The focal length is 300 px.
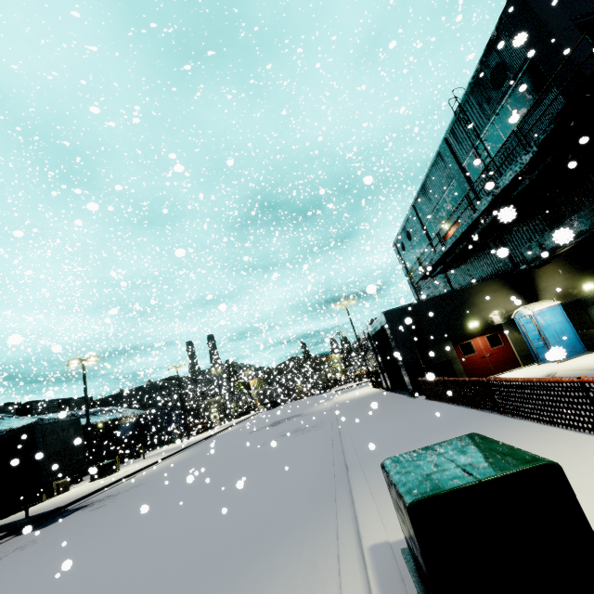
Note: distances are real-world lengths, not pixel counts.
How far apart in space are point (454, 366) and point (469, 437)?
47.6ft

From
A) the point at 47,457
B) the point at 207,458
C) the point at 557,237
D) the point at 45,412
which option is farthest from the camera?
the point at 45,412

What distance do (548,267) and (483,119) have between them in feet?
28.8

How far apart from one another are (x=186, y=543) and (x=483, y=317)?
673 inches

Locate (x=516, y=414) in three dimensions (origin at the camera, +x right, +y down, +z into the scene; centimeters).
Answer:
(551, 295, 746)

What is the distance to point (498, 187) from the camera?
12492 millimetres

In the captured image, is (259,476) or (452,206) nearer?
(259,476)

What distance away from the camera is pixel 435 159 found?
2192 cm

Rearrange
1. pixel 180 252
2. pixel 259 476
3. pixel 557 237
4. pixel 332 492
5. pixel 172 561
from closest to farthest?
pixel 557 237 < pixel 180 252 < pixel 172 561 < pixel 332 492 < pixel 259 476

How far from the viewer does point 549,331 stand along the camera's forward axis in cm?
1443

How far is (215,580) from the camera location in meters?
4.82

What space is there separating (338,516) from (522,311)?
49.6 ft

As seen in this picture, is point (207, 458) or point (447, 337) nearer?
point (447, 337)

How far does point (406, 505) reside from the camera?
254cm

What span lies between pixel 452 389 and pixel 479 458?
30.4ft

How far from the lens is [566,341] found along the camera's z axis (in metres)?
14.3

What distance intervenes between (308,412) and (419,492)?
28286 millimetres

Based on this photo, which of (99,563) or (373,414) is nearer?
(99,563)

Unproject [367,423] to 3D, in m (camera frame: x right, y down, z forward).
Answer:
(3.00, 5.43, 12.73)

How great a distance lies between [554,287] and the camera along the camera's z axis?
1516 cm

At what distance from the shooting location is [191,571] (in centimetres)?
536

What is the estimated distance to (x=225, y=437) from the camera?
1172 inches

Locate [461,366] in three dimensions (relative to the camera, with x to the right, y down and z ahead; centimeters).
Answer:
(904, 379, 1630)
